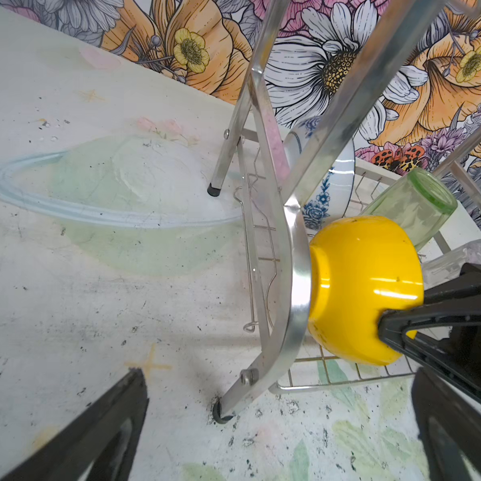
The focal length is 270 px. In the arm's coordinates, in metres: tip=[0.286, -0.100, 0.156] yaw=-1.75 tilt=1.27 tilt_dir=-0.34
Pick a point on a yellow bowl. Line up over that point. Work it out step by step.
Yellow bowl: at (360, 283)
Going straight down, the gripper lands at: (184, 450)
Offset right in the image ≈ 0.065 m
Offset up in the image ≈ 0.069 m
Image right, in the arm's axes = (cos(yaw), sin(yaw)) = (cos(-1.75), sin(-1.75)) = (-0.178, -0.984)
Image up, in the arm's axes = (-sin(yaw), cos(yaw)) = (0.984, -0.178)
Move = offset right * image right + offset up * image up = 0.065 * (-0.178, -0.984) + 0.069 * (0.984, -0.178) = (0.056, -0.076) m
Goal = tip + move = (0.286, -0.100) + (0.056, -0.076) = (0.342, -0.176) m
Distance to move = sqrt(0.056^2 + (-0.076)^2) = 0.094 m
Lined up to begin with (within 0.02 m)? 0.094 >= 0.02, so no
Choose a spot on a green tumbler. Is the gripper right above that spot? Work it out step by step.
Green tumbler: at (414, 209)
Going straight down, the gripper lands at: (184, 450)
Offset right in the image ≈ 0.166 m
Offset up in the image ≈ 0.184 m
Image right, in the arm's axes = (cos(yaw), sin(yaw)) = (cos(-1.75), sin(-1.75)) = (-0.178, -0.984)
Image up, in the arm's axes = (-sin(yaw), cos(yaw)) = (0.984, -0.178)
Move = offset right * image right + offset up * image up = 0.166 * (-0.178, -0.984) + 0.184 * (0.984, -0.178) = (0.152, -0.196) m
Goal = tip + move = (0.286, -0.100) + (0.152, -0.196) = (0.438, -0.296) m
Distance to move = sqrt(0.152^2 + (-0.196)^2) = 0.248 m
Lined up (within 0.02 m)? 0.248 >= 0.02, so no
